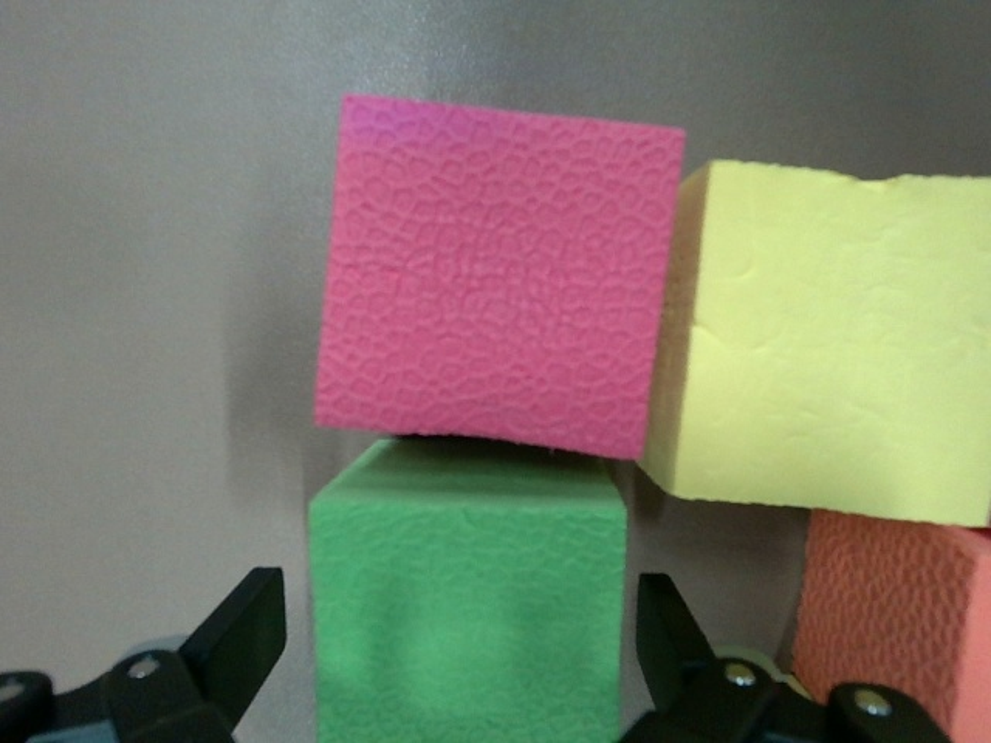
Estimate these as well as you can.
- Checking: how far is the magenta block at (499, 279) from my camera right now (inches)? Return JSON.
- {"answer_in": 4.2}
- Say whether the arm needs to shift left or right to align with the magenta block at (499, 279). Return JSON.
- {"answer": "right"}
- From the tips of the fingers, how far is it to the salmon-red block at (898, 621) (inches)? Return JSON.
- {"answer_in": 4.1}
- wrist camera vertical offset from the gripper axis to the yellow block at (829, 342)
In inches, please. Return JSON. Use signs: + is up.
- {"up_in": 2.9}
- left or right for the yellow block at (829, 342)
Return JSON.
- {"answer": "right"}
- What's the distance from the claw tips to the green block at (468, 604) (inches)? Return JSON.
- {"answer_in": 2.5}
